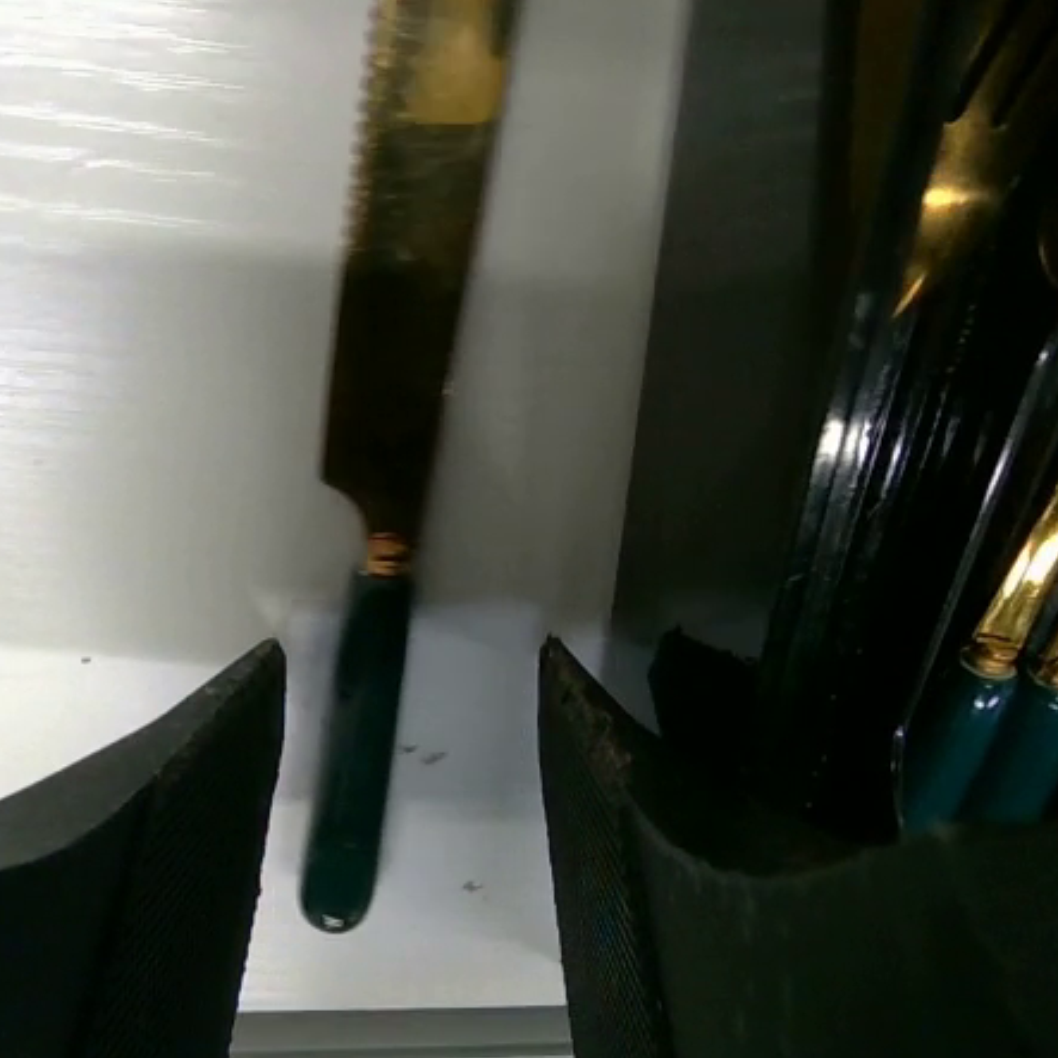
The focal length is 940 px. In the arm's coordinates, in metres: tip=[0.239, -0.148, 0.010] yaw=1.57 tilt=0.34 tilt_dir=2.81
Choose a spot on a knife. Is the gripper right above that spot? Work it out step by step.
Knife: at (440, 29)
Going straight down, the gripper lands at: (405, 654)
Gap right in the image ≈ 0.005 m
Gap up in the image ≈ 0.088 m
Image right, in the arm's axes = (cos(yaw), sin(yaw)) = (cos(1.57), sin(1.57)) = (0.001, 1.000)
Image up, in the arm's axes = (-sin(yaw), cos(yaw)) = (-1.000, 0.001)
Move = gap right · image right + gap up · image up = 0.005 · (0.001, 1.000) + 0.088 · (-1.000, 0.001) = (-0.088, 0.005) m
Goal = tip + move = (0.239, -0.148) + (-0.088, 0.005) = (0.151, -0.143) m
Length of the move = √((-0.088)² + 0.005²) = 0.088 m
Lined up (within 0.02 m)? 0.088 ≥ 0.02, so no
